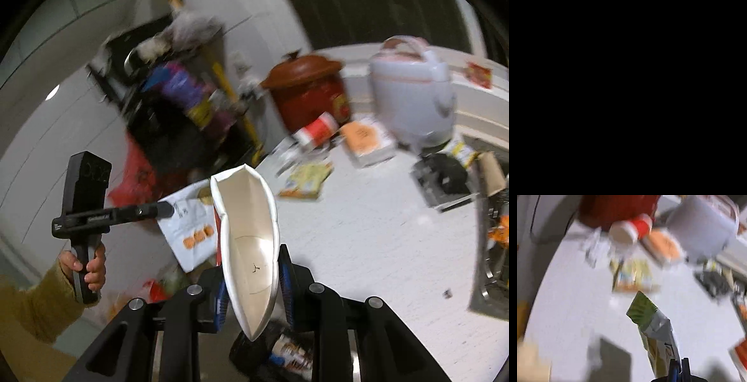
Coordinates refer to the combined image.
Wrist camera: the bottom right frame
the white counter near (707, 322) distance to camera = 0.39 m.
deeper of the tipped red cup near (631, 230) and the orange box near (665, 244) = The orange box.
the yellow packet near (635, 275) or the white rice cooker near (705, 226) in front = The yellow packet.
